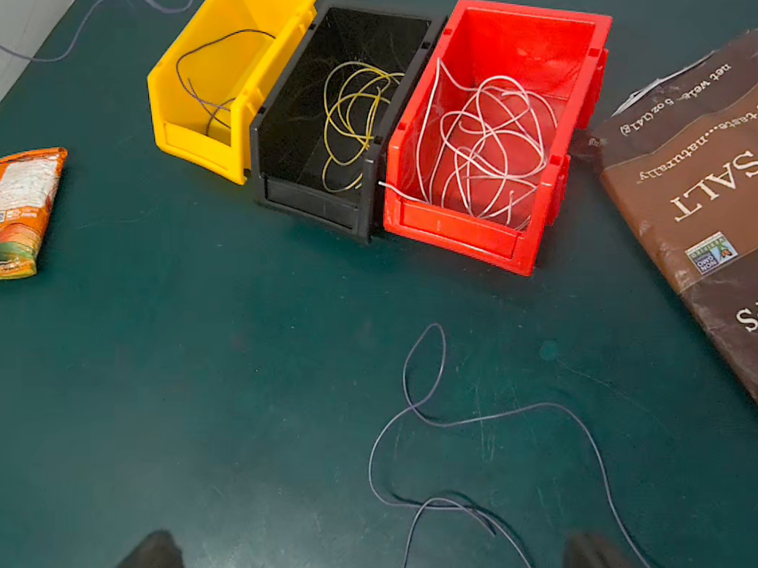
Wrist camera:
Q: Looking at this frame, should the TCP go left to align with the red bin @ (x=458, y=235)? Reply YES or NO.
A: NO
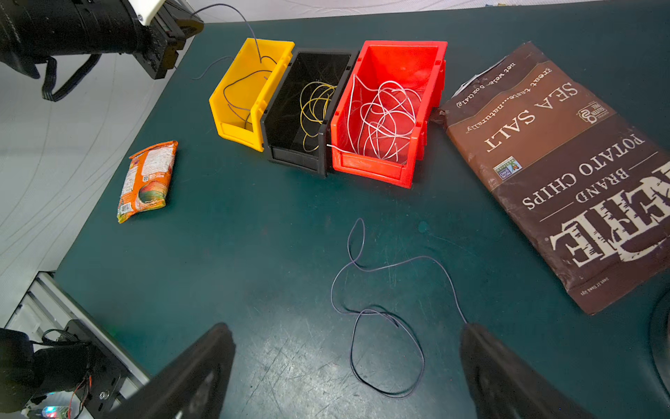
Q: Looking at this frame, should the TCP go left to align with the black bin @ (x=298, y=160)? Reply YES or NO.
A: YES
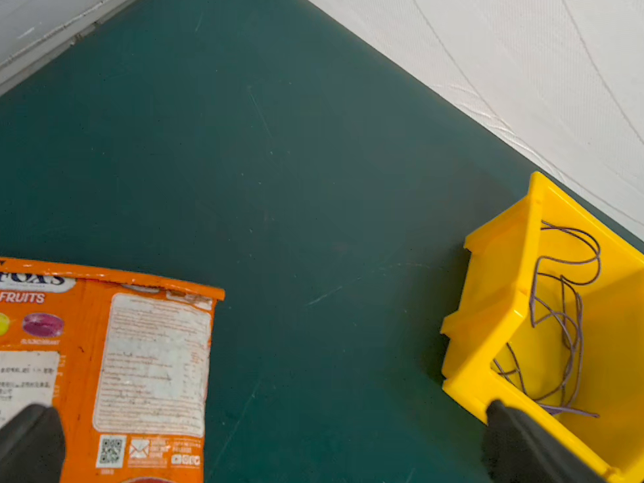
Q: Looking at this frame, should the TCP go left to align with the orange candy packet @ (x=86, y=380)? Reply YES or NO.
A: YES
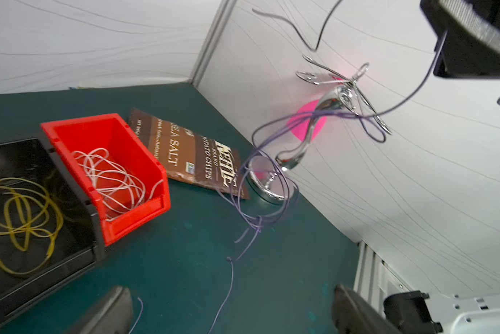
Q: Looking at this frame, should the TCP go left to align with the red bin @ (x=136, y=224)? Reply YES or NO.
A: YES
